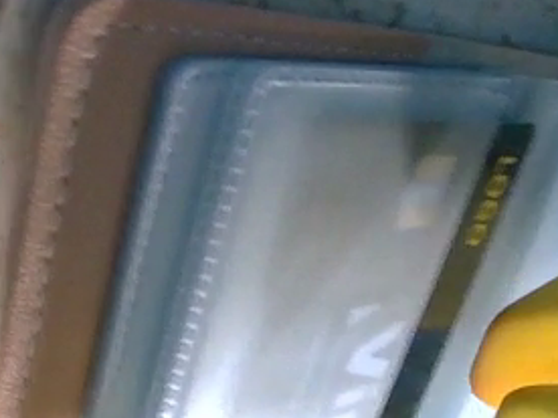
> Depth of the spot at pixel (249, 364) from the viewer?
4.2 inches
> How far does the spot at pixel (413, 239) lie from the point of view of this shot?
4.8 inches
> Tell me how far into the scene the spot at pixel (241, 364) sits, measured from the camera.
4.1 inches
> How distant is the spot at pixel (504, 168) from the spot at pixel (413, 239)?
0.9 inches
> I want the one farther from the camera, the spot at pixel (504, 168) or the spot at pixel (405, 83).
the spot at pixel (504, 168)
